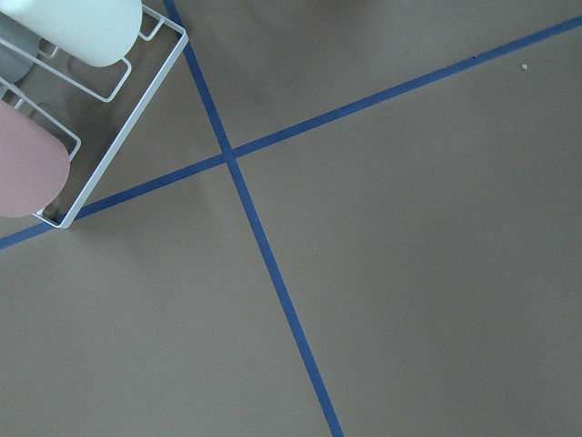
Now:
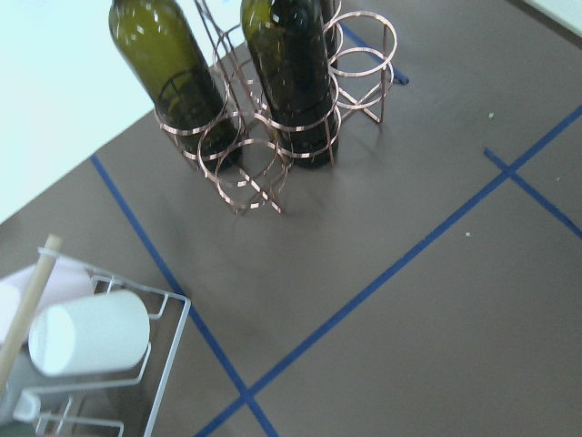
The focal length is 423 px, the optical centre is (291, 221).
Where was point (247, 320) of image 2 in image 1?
[250, 78]
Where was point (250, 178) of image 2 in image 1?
out of view
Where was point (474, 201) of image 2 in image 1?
[542, 34]
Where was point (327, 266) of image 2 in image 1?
[358, 49]
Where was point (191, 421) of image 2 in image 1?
[159, 163]
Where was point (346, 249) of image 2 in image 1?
[385, 38]
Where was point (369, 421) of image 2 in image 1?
[350, 217]
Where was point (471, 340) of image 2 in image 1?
[481, 173]
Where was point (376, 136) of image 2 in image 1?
out of view
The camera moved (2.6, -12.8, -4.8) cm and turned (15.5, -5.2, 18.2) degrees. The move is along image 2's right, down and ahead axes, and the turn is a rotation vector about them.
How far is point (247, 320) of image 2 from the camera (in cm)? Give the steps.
In image 1: (250, 78)
Lens distortion: small
With the camera's turn undone = (250, 78) rotated by (-15.5, 5.2, -18.2) degrees = (266, 209)
Shift in y = 209 − 320 = -111 px
Pixels from centre = 209 − 221 = -12 px
Depth = (focal length × move down − pixels from centre × move ahead) ÷ shift = (423 × (-12.8) − (-12) × (-4.8)) ÷ (-111) = (-5414.4 − 57.6) ÷ (-111) = -5472 ÷ (-111) = 49.3 cm
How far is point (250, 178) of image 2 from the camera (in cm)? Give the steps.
In image 1: out of view, so can't triangulate
Estimated depth ≈ 54.4 cm
